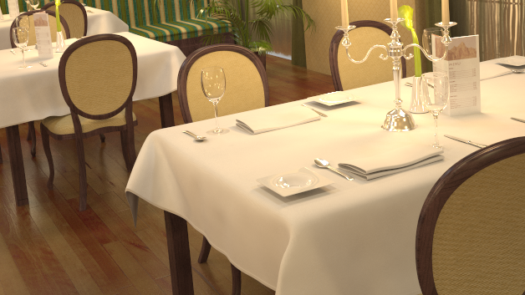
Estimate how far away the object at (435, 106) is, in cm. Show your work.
Edges: (434, 72), (434, 148)
True size ≈ 22.7 cm
Size in the image = 148 − 72 = 76 px
Focal length ≈ 740 px
Depth = focal length × true size ÷ size in the image = 740 × 22.7 ÷ 76 = 221.0 cm
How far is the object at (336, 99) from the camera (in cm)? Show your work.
Edges: (307, 100), (358, 99)
True size ≈ 19.5 cm
Size in the image = √((358 − 307)² + (100 − 99)²) = 51 px
Depth = focal length × true size ÷ size in the image = 740 × 19.5 ÷ 51 = 282.9 cm
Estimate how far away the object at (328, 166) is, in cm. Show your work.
Edges: (314, 161), (353, 178)
True size ≈ 12.2 cm
Size in the image = √((353 − 314)² + (178 − 161)²) = 43 px
Depth = focal length × true size ÷ size in the image = 740 × 12.2 ÷ 43 = 210.0 cm
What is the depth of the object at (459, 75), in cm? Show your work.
Edges: (455, 37), (458, 115)
True size ≈ 27.2 cm
Size in the image = √((458 − 455)² + (115 − 37)²) = 78 px
Depth = focal length × true size ÷ size in the image = 740 × 27.2 ÷ 78 = 258.1 cm
